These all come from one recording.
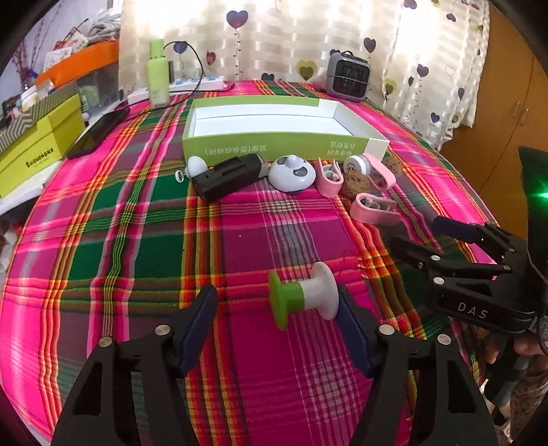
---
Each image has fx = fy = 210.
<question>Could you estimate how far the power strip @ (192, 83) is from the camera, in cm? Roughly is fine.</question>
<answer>roughly 38 centimetres</answer>
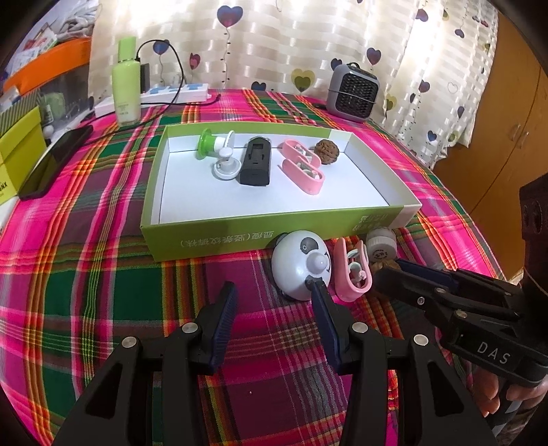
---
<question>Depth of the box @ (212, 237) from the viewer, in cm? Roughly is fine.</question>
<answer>roughly 12 centimetres</answer>
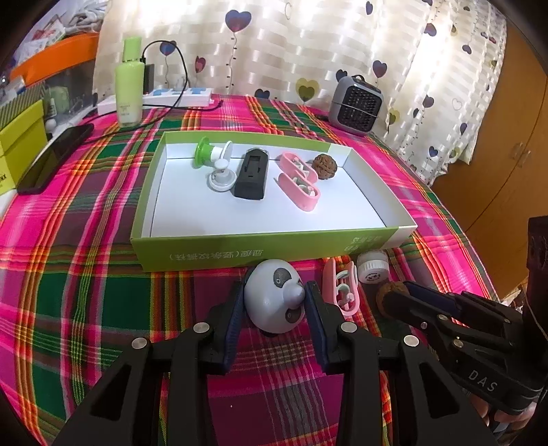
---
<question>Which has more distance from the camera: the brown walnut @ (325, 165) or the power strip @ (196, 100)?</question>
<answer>the power strip</answer>
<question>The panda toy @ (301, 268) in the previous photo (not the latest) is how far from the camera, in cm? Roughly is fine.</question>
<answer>roughly 12 centimetres</answer>
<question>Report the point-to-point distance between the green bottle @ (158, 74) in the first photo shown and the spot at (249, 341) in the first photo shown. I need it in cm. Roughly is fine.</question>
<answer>roughly 45 centimetres</answer>
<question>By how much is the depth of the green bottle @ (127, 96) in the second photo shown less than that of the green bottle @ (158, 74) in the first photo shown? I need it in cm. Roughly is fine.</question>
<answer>6 centimetres</answer>
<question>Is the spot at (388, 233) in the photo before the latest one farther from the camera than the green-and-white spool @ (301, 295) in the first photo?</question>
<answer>yes</answer>
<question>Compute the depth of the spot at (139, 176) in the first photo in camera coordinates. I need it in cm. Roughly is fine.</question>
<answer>roughly 19 centimetres</answer>
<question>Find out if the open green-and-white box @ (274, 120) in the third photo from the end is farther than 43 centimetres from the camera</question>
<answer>no</answer>
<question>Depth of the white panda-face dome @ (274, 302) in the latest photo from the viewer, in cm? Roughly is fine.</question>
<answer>roughly 11 centimetres</answer>
